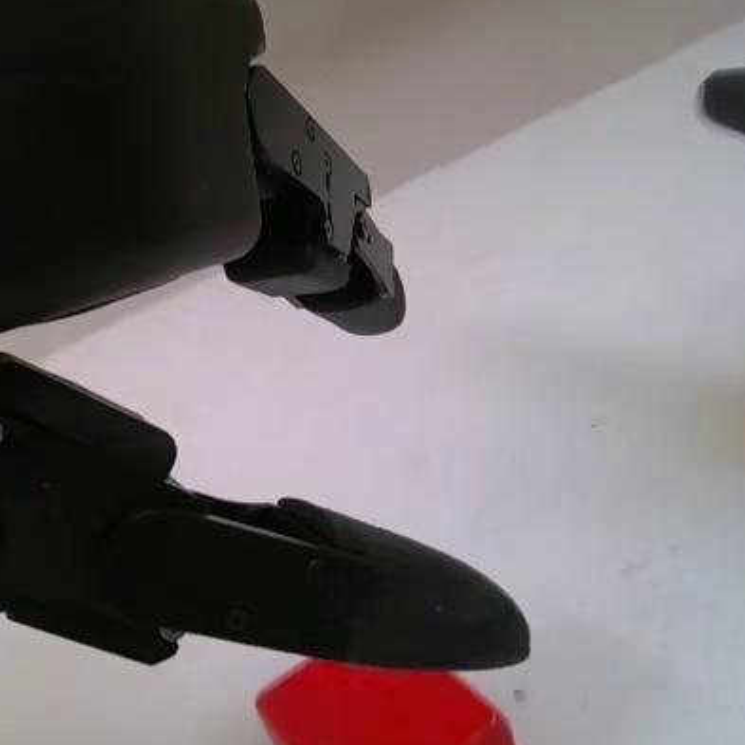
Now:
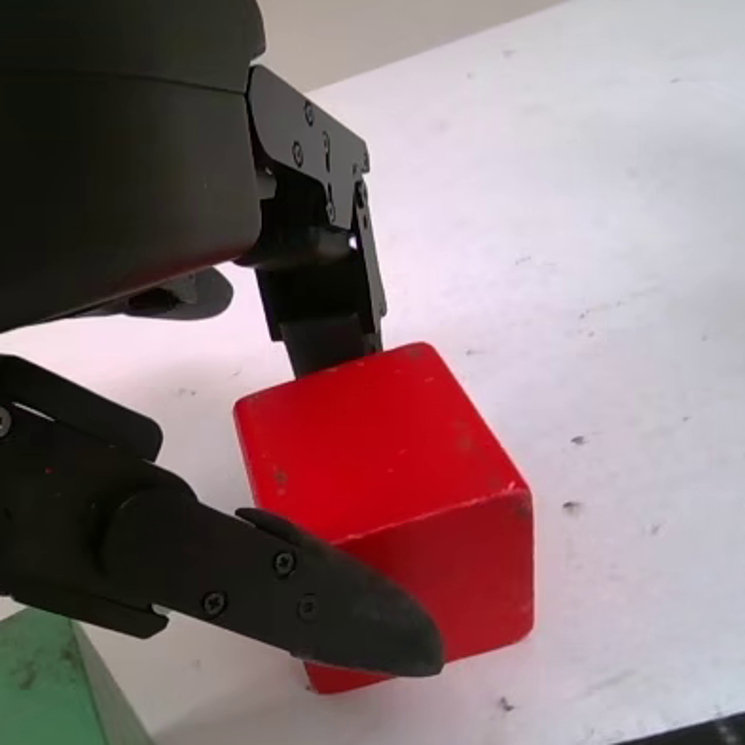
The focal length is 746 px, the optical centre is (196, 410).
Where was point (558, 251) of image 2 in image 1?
[450, 422]
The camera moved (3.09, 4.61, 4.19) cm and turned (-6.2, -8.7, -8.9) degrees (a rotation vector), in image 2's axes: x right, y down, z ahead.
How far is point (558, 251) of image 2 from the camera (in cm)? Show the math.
In image 1: (450, 422)
Lens distortion: small
Without the rotation = (450, 422) rotated by (6.2, 8.7, 8.9) degrees = (586, 391)
Shift in y = 391 - 251 = 140 px
Pixels from centre = 391 - 410 = -19 px
Depth = (focal length · move down - pixels from centre · move ahead) / shift = (746 · 4.61 - (-19) · 4.19) / 140 = (3439.06 - (-79.61)) / 140 = 3518.67 / 140 = 25.1 cm
